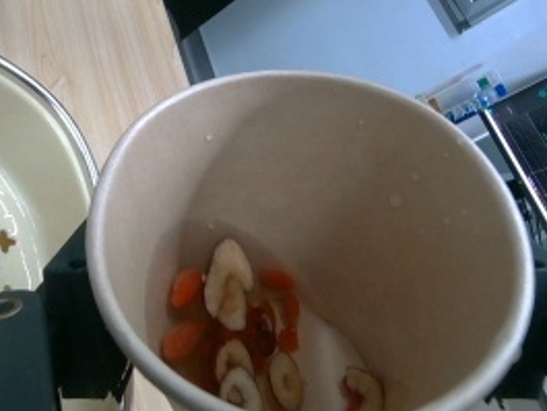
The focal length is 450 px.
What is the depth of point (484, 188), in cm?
8.0
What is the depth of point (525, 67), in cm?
143.8
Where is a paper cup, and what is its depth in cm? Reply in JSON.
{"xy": [300, 164], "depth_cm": 10.9}
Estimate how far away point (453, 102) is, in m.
1.425
